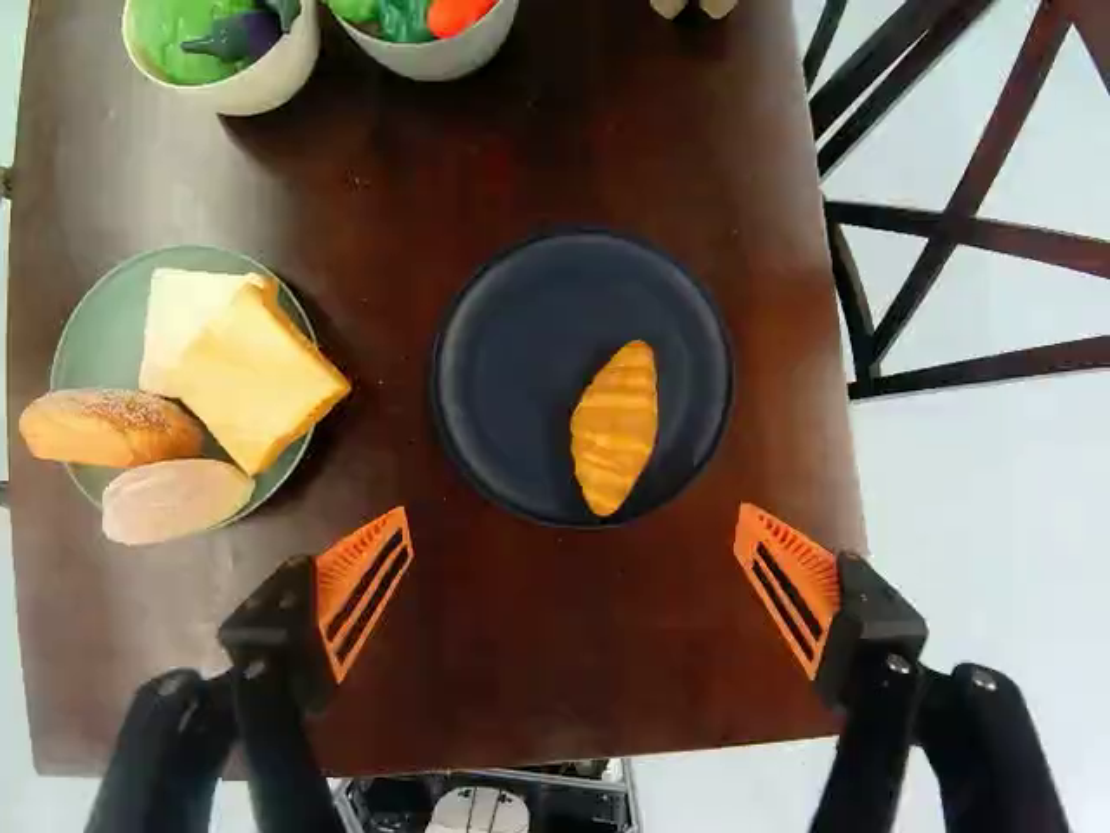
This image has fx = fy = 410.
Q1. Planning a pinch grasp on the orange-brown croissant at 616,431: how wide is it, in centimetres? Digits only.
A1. 6.9

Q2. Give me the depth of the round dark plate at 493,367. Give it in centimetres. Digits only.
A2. 36.6

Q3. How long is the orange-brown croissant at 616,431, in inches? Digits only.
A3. 5.1

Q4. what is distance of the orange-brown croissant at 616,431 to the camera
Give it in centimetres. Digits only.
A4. 32.0

